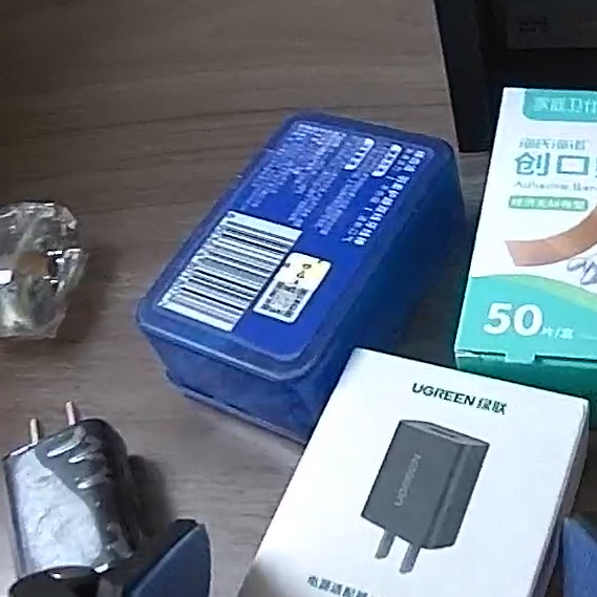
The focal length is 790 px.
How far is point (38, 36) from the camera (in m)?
0.388
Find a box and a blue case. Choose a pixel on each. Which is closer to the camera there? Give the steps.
Box: pixel (451, 467), depth: about 16.4 cm
Blue case: pixel (312, 263), depth: about 19.8 cm
Depths: 16.4 < 19.8
Closer: box
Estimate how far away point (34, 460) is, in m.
0.191
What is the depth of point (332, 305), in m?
0.189
